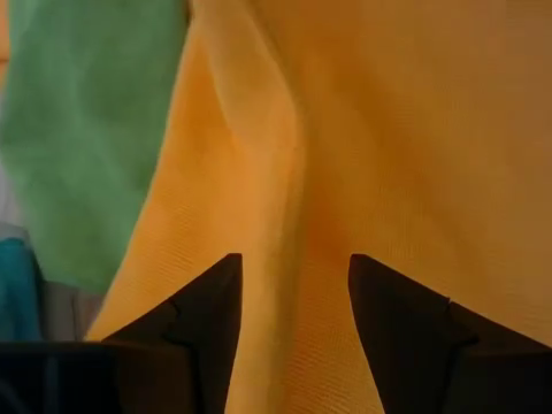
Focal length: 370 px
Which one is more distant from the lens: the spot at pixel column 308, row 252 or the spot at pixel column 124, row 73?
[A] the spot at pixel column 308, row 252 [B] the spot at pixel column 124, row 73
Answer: [B] the spot at pixel column 124, row 73
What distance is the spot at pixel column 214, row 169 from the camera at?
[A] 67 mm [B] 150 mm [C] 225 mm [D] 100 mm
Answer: [B] 150 mm
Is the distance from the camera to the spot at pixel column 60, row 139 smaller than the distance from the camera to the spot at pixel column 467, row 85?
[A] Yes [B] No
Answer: [B] No
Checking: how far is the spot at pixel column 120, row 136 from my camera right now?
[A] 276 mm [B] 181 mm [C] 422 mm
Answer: [B] 181 mm
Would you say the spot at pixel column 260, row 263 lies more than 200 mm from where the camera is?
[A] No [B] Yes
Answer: [A] No
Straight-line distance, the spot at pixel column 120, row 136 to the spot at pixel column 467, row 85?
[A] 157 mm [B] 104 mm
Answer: [A] 157 mm
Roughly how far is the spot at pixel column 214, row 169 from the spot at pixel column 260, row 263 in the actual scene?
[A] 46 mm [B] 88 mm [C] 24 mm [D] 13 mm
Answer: [A] 46 mm
